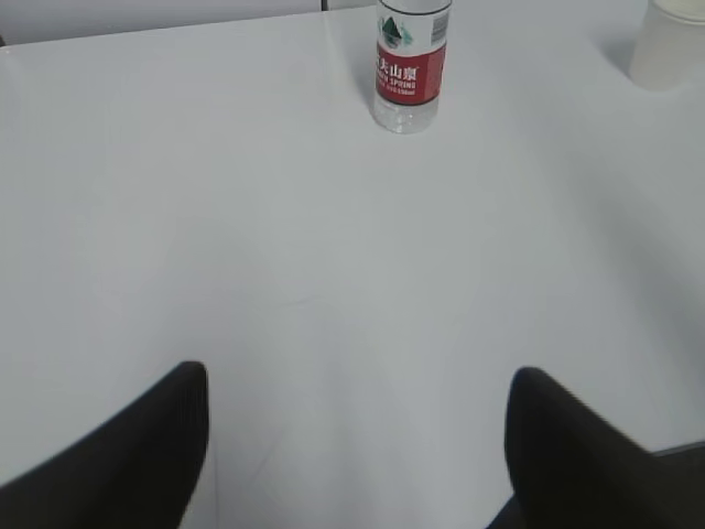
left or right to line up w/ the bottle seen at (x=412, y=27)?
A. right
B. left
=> A
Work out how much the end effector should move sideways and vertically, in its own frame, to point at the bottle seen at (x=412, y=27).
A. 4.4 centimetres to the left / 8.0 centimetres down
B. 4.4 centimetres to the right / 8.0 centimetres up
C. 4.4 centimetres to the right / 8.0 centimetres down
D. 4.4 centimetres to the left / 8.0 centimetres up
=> B
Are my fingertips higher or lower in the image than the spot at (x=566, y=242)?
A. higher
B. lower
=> B
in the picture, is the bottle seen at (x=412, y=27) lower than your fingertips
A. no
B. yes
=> A
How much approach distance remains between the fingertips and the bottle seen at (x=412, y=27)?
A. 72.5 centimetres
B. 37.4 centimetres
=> B
